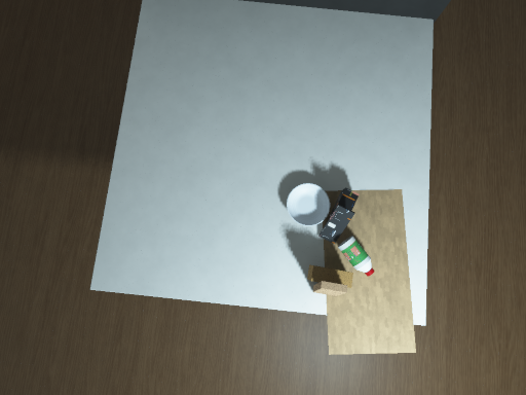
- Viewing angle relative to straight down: 9°
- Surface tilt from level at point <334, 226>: 44°
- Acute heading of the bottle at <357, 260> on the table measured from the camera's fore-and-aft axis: 40°
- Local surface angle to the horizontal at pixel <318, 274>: 0°
